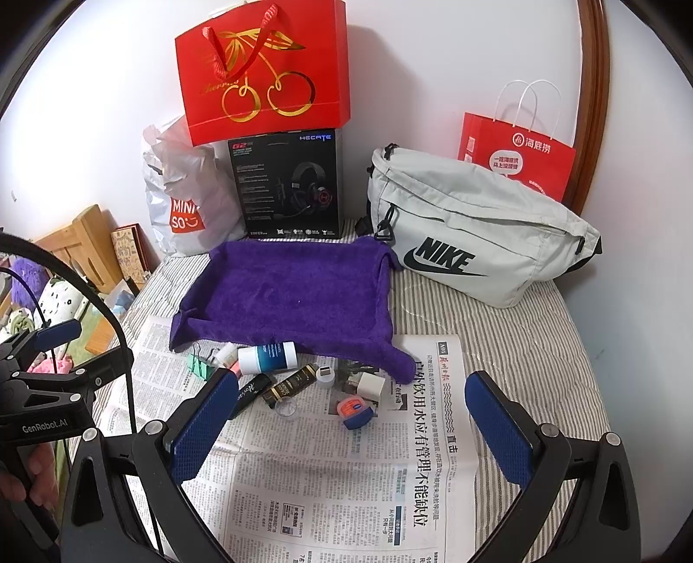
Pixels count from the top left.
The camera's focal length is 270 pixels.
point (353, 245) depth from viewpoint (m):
0.472
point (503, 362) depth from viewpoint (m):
0.334
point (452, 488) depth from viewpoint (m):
0.220
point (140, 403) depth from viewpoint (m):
0.282
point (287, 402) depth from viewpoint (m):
0.307
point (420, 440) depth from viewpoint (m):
0.265
